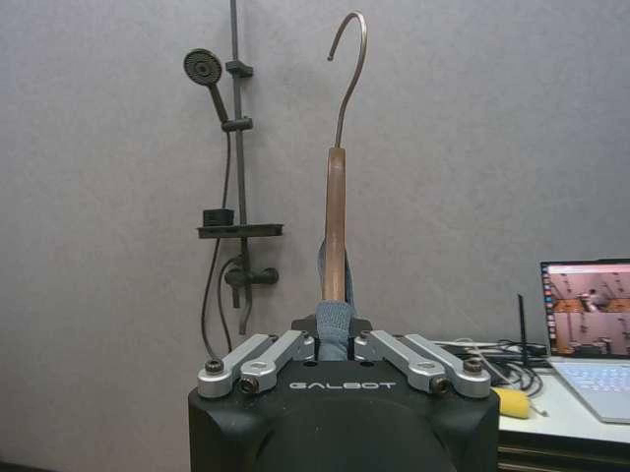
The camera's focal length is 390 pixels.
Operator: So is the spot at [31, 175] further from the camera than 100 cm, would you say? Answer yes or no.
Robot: Yes
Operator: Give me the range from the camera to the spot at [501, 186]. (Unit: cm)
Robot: 114.5 cm
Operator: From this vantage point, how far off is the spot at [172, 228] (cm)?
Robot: 149.5 cm
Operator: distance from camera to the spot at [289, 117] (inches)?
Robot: 52.3 in
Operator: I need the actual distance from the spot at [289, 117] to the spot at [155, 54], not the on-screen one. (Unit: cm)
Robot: 62.4 cm
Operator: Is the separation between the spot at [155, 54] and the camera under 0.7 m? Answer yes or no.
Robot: No
